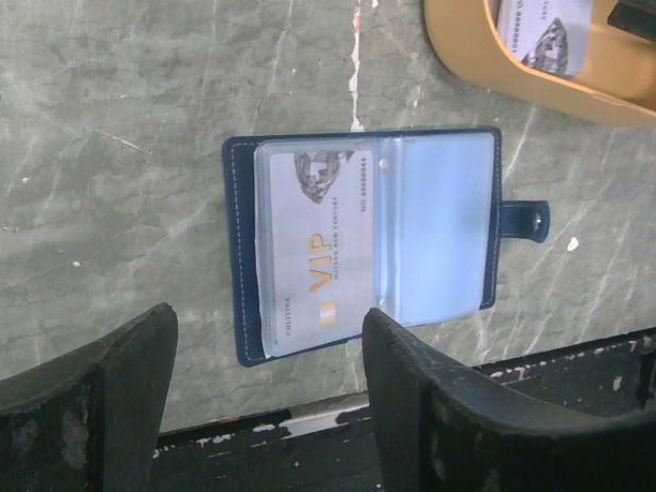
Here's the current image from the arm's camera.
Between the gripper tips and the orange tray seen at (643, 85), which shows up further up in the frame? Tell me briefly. The orange tray seen at (643, 85) is further up in the frame.
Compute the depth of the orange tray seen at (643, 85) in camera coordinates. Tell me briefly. Roughly 0.287 m from the viewpoint.
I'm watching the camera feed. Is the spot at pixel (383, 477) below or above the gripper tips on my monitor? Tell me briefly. The spot at pixel (383, 477) appears below the gripper tips in the frame.
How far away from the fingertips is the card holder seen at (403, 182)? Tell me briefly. Roughly 0.112 m.
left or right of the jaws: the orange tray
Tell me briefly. right
